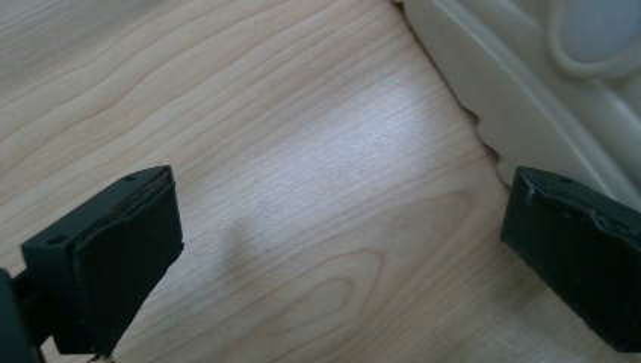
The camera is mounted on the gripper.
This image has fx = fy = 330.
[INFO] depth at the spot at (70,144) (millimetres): 133
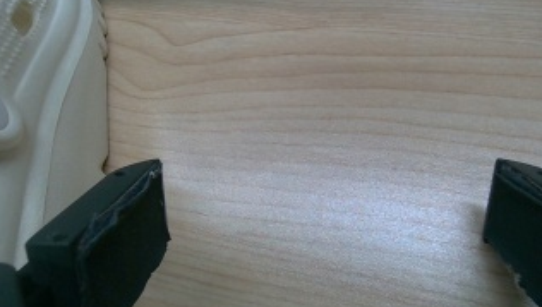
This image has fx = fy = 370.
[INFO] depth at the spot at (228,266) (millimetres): 116
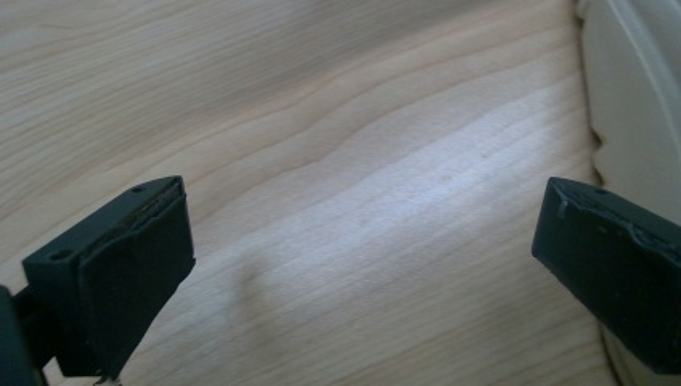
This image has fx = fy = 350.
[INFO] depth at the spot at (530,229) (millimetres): 116
